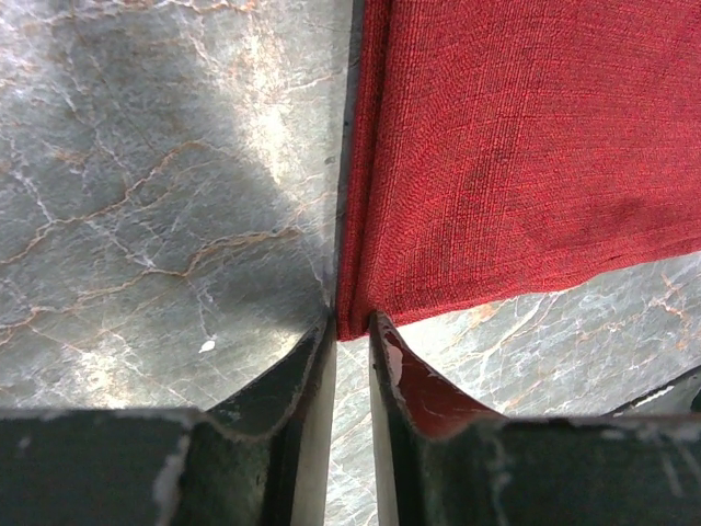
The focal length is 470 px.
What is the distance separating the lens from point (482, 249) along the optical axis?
0.513 ft

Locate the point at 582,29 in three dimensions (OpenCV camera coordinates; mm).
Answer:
(66, -67, 133)

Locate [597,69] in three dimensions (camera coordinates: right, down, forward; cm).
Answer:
(7.6, -6.0, 14.4)

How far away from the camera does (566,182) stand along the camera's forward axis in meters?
0.16

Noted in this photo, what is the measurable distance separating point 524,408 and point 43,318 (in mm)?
224

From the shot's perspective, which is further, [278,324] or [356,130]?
[278,324]

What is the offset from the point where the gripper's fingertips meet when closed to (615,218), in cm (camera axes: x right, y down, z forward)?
(10.7, -3.7, 3.9)

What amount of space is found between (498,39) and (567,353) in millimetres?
172

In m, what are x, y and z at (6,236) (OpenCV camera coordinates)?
(-0.071, -0.005, 0.097)

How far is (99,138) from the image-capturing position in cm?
9.5

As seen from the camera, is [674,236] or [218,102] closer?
[218,102]

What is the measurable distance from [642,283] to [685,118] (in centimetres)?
9.0

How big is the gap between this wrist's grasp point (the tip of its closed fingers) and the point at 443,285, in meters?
0.03

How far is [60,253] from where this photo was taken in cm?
10.4

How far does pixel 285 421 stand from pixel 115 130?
68mm

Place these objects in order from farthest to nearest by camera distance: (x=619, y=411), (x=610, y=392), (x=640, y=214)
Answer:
(x=619, y=411)
(x=610, y=392)
(x=640, y=214)

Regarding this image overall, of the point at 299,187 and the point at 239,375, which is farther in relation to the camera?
the point at 239,375

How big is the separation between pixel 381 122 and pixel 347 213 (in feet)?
0.09

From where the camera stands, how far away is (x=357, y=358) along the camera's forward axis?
16.7 centimetres

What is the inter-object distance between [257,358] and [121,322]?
0.04 meters

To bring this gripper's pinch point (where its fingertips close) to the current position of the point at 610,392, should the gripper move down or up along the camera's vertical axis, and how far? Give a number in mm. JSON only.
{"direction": "down", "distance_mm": 63}

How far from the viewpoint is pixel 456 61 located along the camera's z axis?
0.12m

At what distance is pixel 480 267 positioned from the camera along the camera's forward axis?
0.523ft

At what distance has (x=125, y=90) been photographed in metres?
0.09

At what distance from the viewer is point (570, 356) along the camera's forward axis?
0.24 m

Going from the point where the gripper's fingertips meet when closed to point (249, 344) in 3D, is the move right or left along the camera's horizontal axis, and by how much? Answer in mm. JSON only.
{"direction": "left", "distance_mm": 30}

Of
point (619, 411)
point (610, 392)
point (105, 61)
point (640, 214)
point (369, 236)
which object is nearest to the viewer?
point (105, 61)
